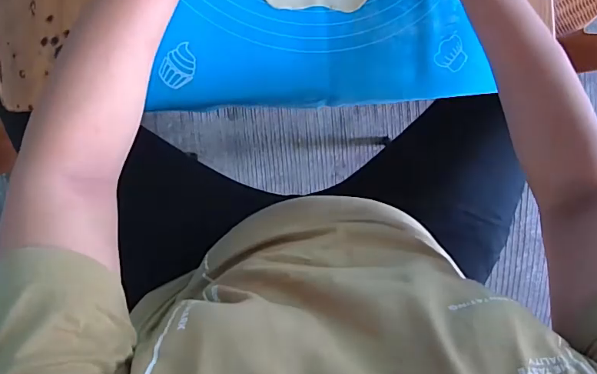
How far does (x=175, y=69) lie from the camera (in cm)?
41.4

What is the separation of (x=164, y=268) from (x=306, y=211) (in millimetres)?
249

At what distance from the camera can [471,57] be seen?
17.58 inches

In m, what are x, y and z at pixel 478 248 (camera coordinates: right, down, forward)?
(0.203, 0.073, 0.504)

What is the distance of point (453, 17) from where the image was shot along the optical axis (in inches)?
17.06

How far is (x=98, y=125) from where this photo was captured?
30.9cm

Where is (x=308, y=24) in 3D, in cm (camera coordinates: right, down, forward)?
(1.0, -14.8, 41.6)

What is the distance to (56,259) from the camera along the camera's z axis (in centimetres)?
26.4

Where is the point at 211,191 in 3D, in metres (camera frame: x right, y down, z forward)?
(-0.106, 0.007, 0.575)

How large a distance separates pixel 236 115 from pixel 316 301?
0.765 metres

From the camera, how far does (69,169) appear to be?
290 millimetres

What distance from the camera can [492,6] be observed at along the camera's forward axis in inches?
13.95

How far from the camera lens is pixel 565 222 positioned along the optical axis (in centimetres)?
34.5

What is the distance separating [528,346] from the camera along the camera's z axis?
0.814 ft
